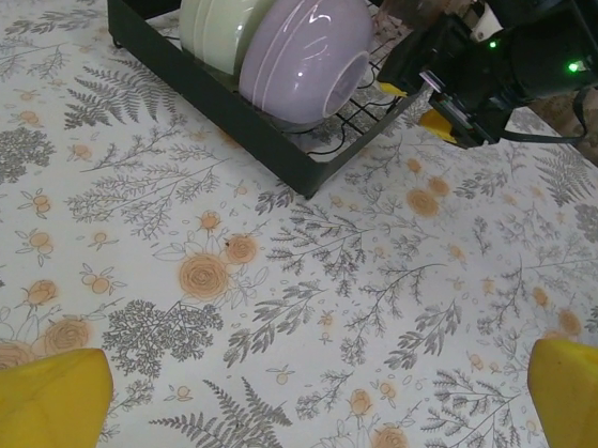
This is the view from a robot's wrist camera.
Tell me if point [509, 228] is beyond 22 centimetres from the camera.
Yep
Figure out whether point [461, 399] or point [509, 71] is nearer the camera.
Point [509, 71]
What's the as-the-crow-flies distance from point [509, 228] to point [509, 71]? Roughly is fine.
25 centimetres
